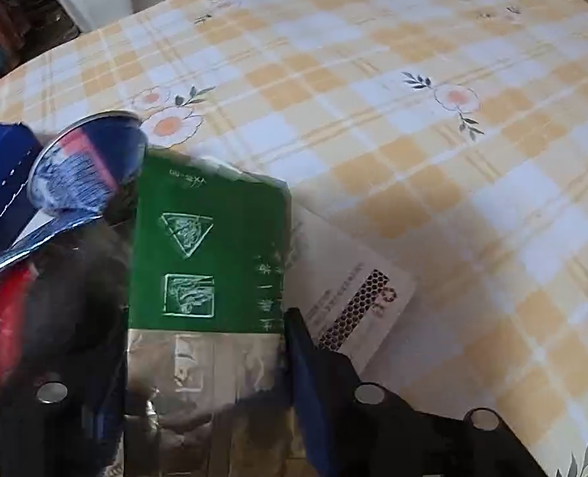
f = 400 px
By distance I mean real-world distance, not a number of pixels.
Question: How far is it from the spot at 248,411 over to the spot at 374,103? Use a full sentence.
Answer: In the real scene, the spot at 248,411 and the spot at 374,103 are separated by 18.5 cm, point to point.

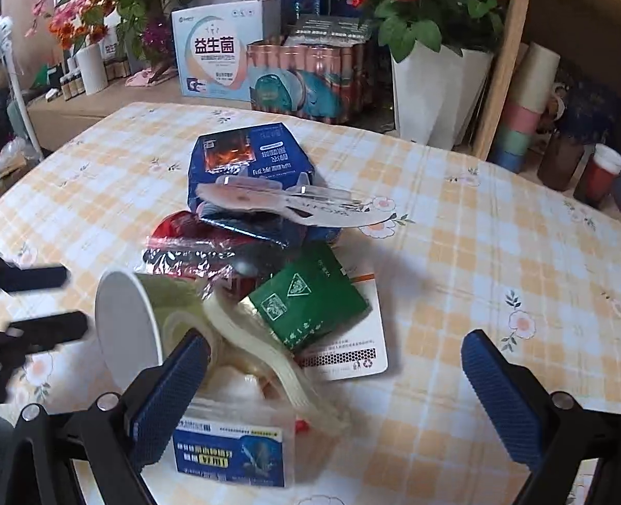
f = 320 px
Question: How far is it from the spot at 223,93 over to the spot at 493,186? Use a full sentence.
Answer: In the real scene, the spot at 223,93 and the spot at 493,186 are separated by 60.3 cm, point to point.

